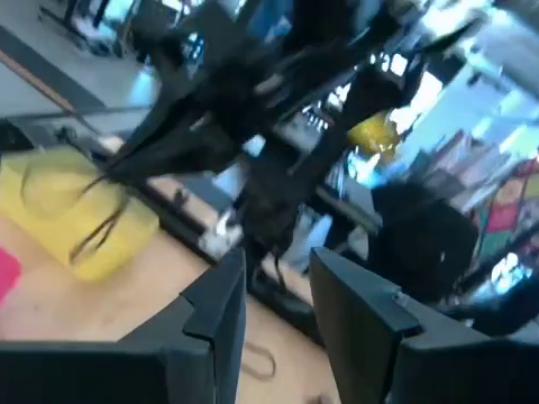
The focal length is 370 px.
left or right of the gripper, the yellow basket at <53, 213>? Left
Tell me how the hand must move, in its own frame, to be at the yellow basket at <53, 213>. Left 0.238 m, down 0.102 m, forward 0.308 m
